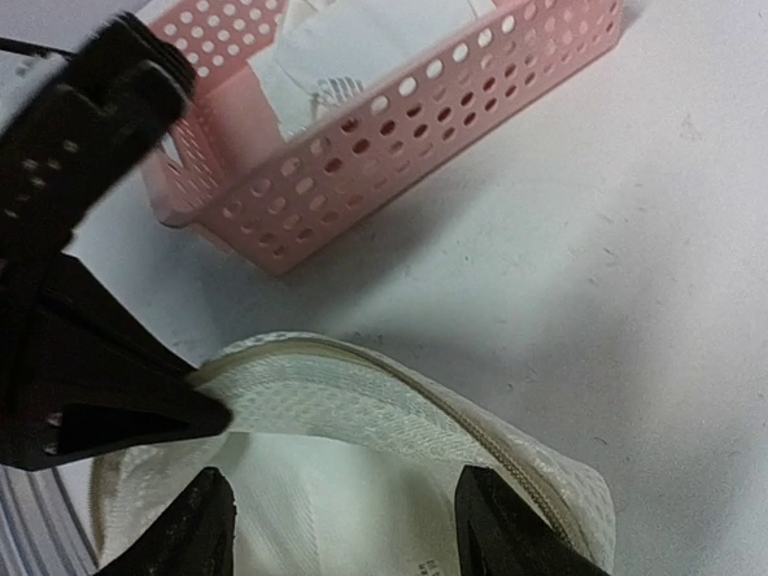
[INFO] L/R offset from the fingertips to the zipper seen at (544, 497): Right: 4.0 cm.
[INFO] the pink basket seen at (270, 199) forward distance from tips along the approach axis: 11.7 cm.
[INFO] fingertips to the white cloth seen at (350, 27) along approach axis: 22.1 cm.
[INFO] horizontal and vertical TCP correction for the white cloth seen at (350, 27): Right: 0.4 cm / up: 11.0 cm.
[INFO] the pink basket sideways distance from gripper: Left: 3.1 cm.
